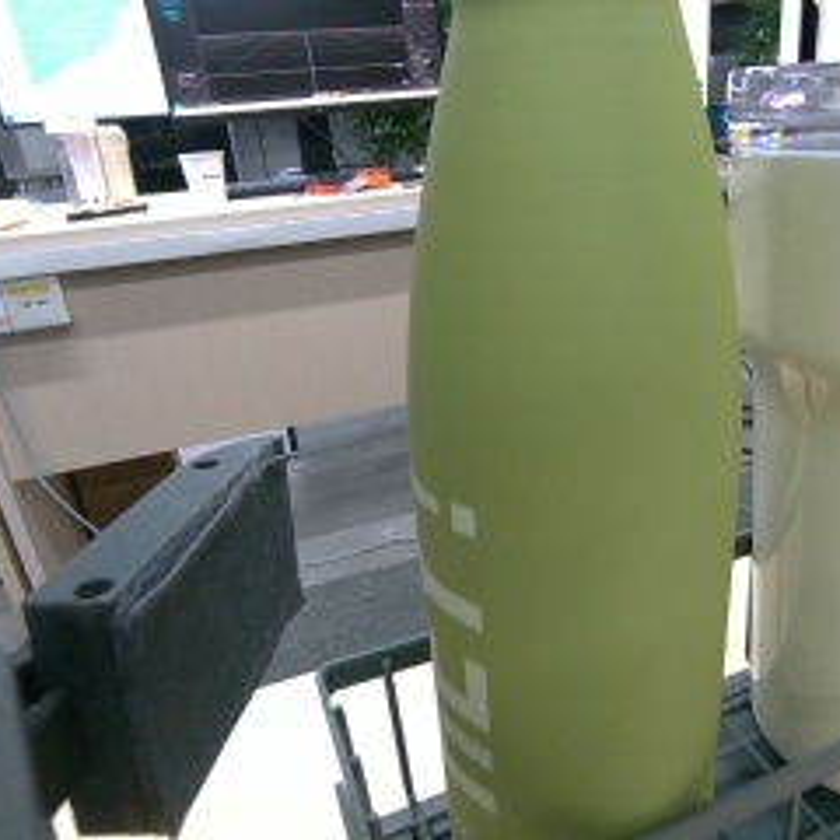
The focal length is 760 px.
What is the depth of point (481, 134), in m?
0.121
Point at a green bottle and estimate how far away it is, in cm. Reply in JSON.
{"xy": [575, 379], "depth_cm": 12.6}
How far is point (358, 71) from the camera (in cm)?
167.5
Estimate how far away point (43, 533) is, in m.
1.440
